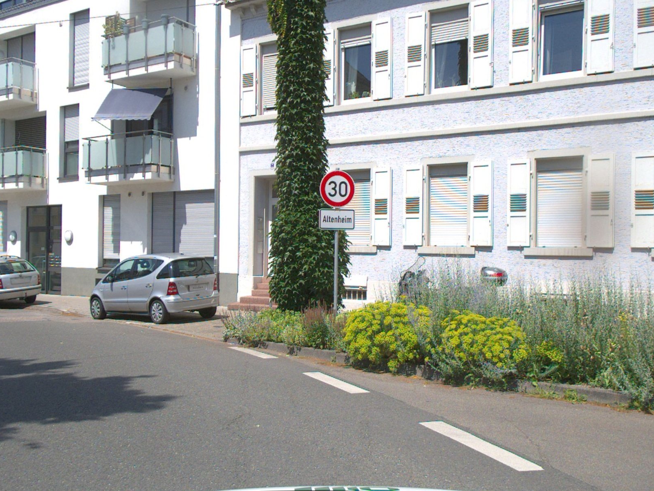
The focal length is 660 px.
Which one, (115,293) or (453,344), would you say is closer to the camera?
(453,344)

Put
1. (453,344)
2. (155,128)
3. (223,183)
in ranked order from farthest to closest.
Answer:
(155,128) → (223,183) → (453,344)

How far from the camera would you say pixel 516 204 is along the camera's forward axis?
49.2 ft

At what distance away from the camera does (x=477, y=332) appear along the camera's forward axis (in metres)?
8.25

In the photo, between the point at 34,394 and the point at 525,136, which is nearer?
the point at 34,394

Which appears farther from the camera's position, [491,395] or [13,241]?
[13,241]

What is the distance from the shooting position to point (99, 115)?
64.2 ft

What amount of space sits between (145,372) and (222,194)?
435 inches

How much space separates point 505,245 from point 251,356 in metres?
7.38

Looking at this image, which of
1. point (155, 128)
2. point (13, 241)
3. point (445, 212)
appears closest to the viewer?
point (445, 212)

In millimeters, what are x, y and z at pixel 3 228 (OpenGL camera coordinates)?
(-12541, 612, -25333)

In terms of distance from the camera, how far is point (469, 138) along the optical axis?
15621 millimetres

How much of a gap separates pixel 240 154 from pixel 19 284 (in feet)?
25.8

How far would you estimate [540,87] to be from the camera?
14749mm

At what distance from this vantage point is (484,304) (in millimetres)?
9301

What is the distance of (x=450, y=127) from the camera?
15830 millimetres

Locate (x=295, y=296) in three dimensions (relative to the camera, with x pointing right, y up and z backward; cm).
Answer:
(-56, -87, -1186)

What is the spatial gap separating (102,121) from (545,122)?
12400mm

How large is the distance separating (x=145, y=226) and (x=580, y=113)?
13278mm

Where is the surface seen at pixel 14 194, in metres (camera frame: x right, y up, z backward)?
(-11.87, 1.83, -24.75)

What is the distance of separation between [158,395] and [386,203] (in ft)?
33.8

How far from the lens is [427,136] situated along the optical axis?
16106mm

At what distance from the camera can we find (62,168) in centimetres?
2348
